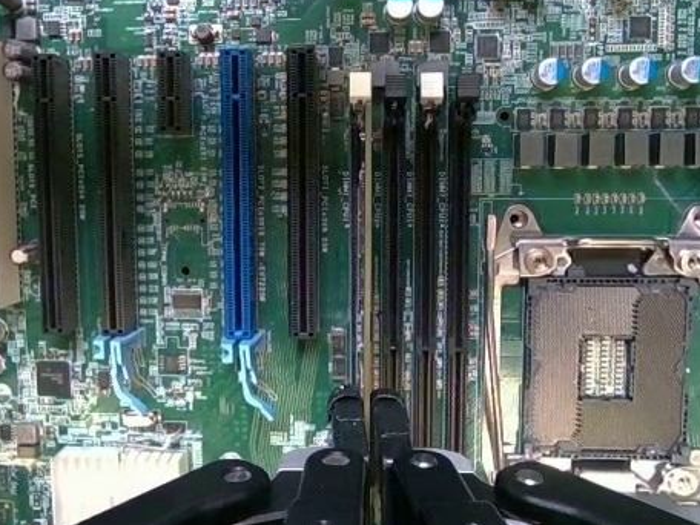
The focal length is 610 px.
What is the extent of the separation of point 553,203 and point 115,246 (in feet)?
0.46

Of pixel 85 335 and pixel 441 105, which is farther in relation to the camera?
pixel 85 335

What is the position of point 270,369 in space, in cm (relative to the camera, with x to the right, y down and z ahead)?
(-2.6, 3.5, 20.1)

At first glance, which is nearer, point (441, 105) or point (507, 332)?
point (441, 105)

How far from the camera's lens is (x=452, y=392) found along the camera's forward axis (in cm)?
19.9

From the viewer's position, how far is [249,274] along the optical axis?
0.19 metres

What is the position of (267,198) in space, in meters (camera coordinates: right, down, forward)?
(-0.027, -0.021, 0.194)

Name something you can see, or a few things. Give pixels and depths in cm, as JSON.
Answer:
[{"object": "ram", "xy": [364, 241], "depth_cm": 18.8}, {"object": "open processor socket", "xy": [605, 358], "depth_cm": 19.8}, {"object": "motherboard", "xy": [191, 241], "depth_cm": 19.7}]

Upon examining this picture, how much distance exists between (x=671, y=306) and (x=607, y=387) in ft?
0.11

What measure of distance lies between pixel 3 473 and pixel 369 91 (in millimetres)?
181

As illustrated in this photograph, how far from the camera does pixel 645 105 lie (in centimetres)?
18.9

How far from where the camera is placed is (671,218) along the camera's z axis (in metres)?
0.19

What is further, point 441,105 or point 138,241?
point 138,241

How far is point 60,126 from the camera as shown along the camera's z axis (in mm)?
188

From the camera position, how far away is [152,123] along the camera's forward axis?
192mm

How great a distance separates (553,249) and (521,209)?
16 millimetres

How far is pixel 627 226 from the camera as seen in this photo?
0.19 meters

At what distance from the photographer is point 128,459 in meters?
0.20
